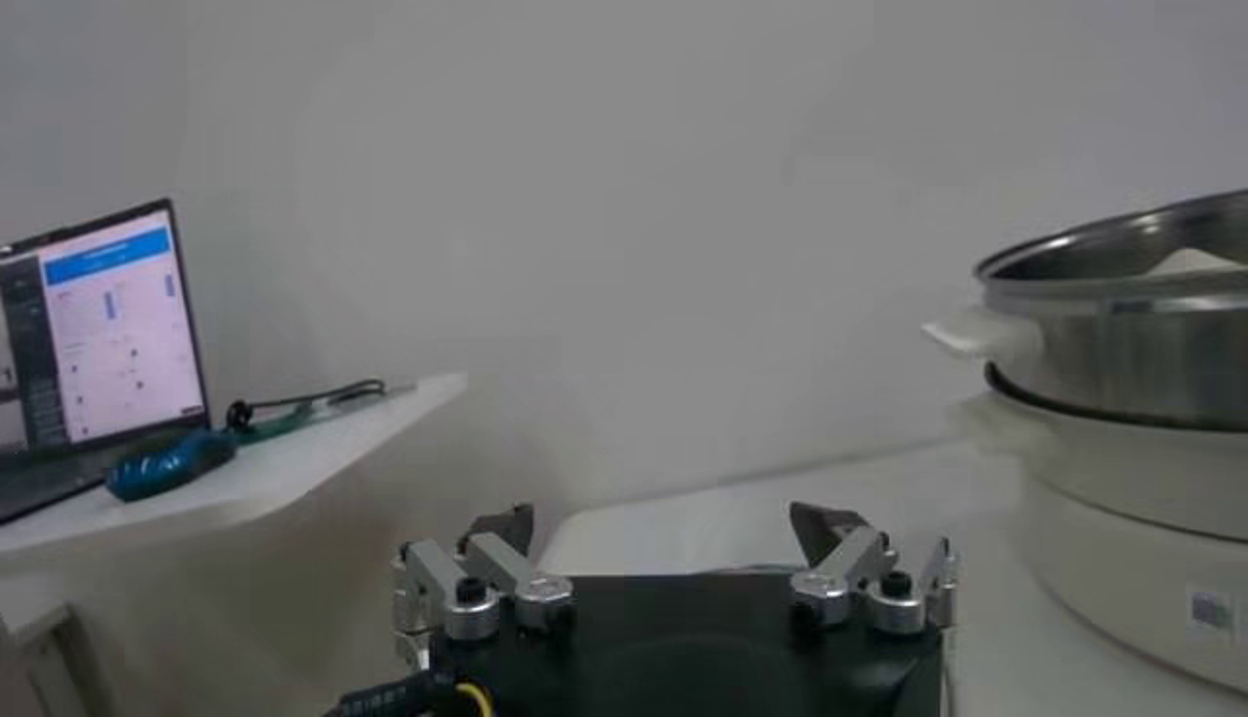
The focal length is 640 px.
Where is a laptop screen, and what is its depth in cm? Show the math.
Position in the image: (106, 332)
Edges: (81, 226), (120, 435)
Apparent size = √((120 − 81)² + (435 − 226)²) = 213 px
Real size ≈ 23.5 cm
Distance = focal length × real size / apparent size = 640 × 23.5 / 213 = 70.6 cm
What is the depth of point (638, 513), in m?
0.735
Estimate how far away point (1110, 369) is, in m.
0.315
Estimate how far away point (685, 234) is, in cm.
71.8
